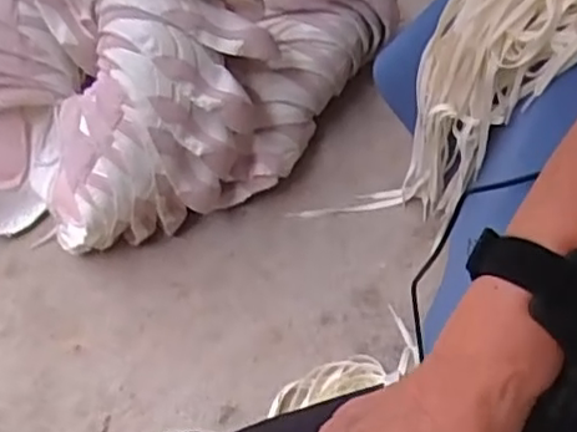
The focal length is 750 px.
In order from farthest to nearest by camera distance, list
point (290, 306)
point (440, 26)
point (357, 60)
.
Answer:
point (357, 60), point (290, 306), point (440, 26)

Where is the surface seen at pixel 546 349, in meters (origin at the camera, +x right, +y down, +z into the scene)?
(0.103, 0.053, 0.288)

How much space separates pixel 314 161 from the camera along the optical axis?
0.999 metres

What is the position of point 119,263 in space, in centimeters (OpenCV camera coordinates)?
(-19.9, 5.7, 94.3)

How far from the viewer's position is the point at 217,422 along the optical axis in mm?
819

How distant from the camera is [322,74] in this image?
0.950 m

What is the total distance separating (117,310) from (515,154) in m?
0.506

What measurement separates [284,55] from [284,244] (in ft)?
0.760

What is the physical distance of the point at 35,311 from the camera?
933mm

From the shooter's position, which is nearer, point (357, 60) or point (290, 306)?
point (290, 306)

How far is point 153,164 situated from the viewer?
84.3cm

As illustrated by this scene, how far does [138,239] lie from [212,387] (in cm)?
20.6

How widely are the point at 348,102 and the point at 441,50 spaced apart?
0.332 m

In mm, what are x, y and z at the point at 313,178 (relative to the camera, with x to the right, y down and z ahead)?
(35, -49, 987)

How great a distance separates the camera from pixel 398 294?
2.855 feet

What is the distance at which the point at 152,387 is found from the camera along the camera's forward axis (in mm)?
853

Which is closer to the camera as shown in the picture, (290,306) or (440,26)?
(440,26)

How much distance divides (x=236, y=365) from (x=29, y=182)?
358mm

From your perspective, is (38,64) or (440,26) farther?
(38,64)

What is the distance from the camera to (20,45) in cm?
92.5

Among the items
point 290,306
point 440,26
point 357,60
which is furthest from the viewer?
point 357,60

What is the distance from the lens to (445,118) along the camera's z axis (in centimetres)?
75.5

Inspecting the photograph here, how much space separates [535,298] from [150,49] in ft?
2.026
